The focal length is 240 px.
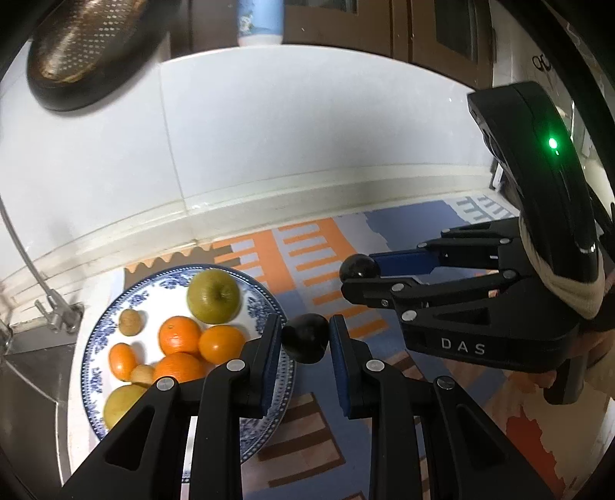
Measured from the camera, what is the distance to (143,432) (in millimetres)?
45

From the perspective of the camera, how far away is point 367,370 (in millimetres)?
75

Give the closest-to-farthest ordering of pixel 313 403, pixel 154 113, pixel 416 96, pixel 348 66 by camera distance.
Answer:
pixel 313 403, pixel 154 113, pixel 348 66, pixel 416 96

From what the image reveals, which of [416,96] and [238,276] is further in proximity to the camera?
[416,96]

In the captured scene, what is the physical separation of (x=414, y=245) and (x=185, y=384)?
0.297 m

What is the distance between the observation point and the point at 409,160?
1.211ft

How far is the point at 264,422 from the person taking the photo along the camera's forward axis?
0.426 ft

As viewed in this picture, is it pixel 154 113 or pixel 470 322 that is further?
pixel 154 113

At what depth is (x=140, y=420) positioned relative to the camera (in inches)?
1.83

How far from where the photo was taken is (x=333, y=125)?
0.286 metres

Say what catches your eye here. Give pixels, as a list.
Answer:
- blue-patterned plate (92,346)

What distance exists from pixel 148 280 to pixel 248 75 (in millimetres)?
265

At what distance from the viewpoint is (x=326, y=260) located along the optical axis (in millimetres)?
271

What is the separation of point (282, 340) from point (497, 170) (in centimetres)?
67.2

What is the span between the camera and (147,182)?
24.1cm

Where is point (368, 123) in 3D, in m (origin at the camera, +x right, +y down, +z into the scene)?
(0.095, -0.205, 0.300)

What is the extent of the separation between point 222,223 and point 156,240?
9.8cm

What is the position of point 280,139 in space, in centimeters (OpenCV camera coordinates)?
(-3.1, -15.8, 27.7)
